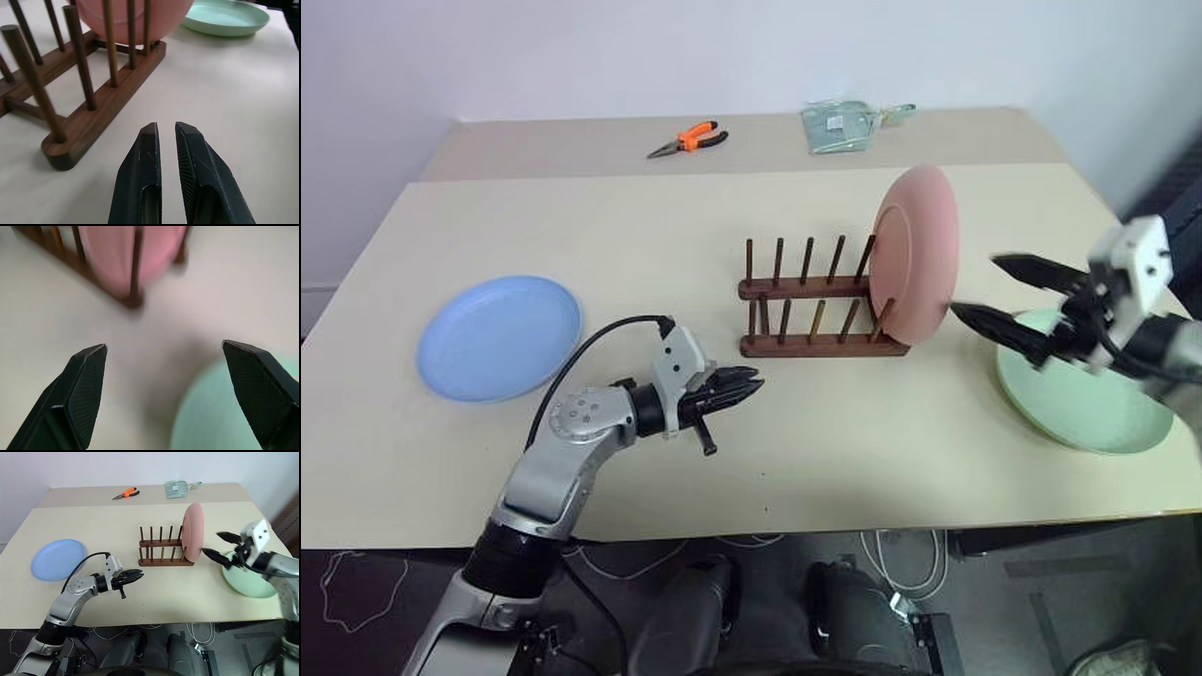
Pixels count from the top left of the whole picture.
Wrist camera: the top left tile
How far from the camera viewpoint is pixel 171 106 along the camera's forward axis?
197mm

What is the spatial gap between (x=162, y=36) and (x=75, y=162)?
18.3 cm

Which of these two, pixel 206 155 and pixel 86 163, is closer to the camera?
pixel 206 155

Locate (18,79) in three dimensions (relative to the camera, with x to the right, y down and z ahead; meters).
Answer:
(-0.134, -0.034, 0.187)

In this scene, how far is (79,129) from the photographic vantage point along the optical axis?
14.1 centimetres

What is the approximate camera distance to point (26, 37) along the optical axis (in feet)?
0.61

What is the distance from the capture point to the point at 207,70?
251mm

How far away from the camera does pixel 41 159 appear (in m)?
0.14

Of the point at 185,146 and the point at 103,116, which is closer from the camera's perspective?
the point at 185,146

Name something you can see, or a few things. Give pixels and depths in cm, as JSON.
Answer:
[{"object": "green plate", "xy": [226, 18], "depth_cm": 40.5}]

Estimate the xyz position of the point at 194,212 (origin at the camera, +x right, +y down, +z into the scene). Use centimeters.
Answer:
(1.6, 3.5, 6.5)

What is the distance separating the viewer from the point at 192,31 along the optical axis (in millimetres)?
345

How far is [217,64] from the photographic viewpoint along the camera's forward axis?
26.5cm

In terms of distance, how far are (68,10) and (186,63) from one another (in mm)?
186

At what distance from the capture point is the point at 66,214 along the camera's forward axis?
115 millimetres

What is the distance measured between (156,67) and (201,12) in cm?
26.6

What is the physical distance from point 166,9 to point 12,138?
0.642 ft

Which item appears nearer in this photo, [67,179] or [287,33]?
[67,179]
